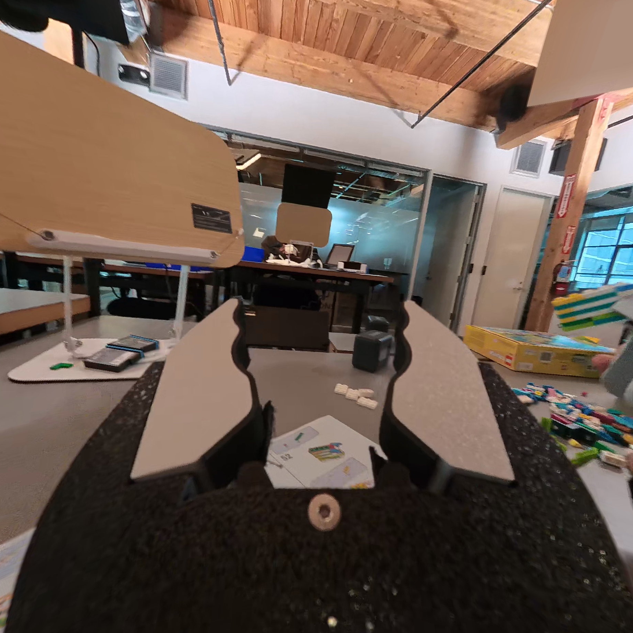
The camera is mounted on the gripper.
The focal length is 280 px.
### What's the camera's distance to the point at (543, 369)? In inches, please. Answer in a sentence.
Seen from the camera, the point at (543, 369) lies at a depth of 22.7in.

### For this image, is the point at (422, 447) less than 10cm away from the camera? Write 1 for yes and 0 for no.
1

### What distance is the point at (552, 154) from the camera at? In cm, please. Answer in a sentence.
Seen from the camera, the point at (552, 154) lies at a depth of 423.1cm.

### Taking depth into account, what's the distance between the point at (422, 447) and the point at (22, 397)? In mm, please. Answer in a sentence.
The distance separating the point at (422, 447) and the point at (22, 397) is roughly 401mm.

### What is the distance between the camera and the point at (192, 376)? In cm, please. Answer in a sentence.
The camera sees the point at (192, 376) at a depth of 8.3cm.

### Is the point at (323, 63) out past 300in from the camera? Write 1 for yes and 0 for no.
0

